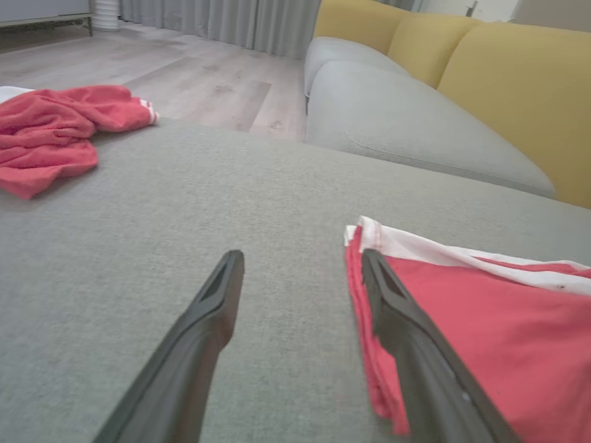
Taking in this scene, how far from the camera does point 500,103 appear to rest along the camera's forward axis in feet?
3.348

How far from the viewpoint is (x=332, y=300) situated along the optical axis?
0.214 meters

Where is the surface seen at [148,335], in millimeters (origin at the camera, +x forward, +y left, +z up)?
(175, 86, -67)

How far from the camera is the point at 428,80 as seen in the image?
160.5cm

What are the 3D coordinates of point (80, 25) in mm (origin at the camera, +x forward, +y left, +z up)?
(2509, 1780, 1632)

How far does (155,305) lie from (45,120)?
0.779 feet

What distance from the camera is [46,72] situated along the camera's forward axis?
60.92 inches

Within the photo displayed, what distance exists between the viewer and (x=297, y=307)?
205mm

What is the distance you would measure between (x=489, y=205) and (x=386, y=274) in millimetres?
372

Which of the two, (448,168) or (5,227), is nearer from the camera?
(5,227)

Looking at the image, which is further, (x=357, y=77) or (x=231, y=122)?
(x=231, y=122)

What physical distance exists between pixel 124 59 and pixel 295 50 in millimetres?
1946

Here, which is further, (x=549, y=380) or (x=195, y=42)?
(x=195, y=42)

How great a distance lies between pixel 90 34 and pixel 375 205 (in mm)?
3045

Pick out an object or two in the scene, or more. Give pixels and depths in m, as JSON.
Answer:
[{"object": "garment", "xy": [522, 344], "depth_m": 0.184}, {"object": "yellow backrest", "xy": [571, 104], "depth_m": 0.741}]

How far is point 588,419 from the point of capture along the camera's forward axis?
147mm

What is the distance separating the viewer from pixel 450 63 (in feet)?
4.755

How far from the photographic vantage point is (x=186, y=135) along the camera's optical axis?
1.309ft
